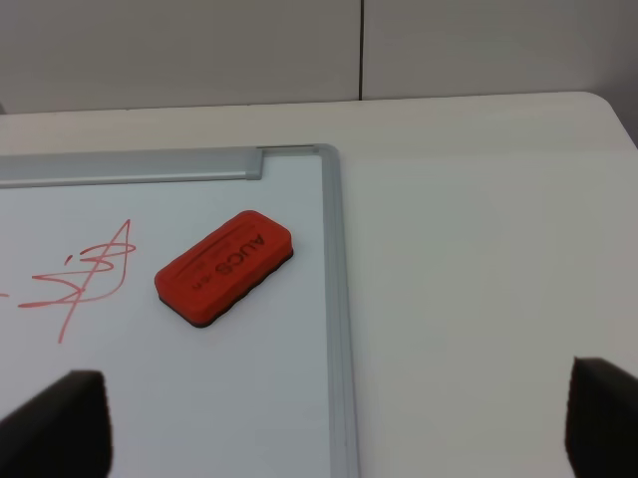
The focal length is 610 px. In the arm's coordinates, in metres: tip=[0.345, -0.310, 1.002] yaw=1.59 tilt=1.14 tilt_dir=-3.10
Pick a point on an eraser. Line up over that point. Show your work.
Eraser: pixel (224, 267)
Where the gripper would land: below the picture
Gap right in the picture ≈ -0.073 m
Gap up in the picture ≈ 0.228 m
Picture right, in the arm's axes = (cos(yaw), sin(yaw)) = (cos(1.59), sin(1.59)) = (-0.019, 1.000)
Picture up, in the arm's axes = (-sin(yaw), cos(yaw)) = (-1.000, -0.019)
Move = gap right × picture right + gap up × picture up = -0.073 × (-0.019, 1.000) + 0.228 × (-1.000, -0.019) = (-0.227, -0.077) m
Goal = tip + move = (0.345, -0.310) + (-0.227, -0.077) = (0.118, -0.387) m
Length of the move = √((-0.227)² + (-0.077)²) = 0.240 m
Lined up to begin with (within 0.02 m)? 0.240 ≥ 0.02, so no
